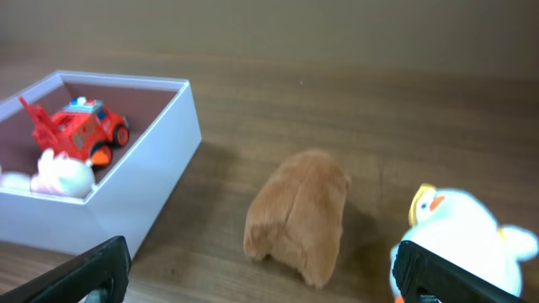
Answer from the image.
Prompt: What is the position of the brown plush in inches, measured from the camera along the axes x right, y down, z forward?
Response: [0.8, 1.8, 7.9]

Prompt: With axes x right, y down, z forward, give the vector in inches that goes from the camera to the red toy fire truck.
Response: [-8.3, -1.1, 12.4]

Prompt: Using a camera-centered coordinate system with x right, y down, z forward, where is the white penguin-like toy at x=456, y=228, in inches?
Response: [5.1, 2.1, 7.3]

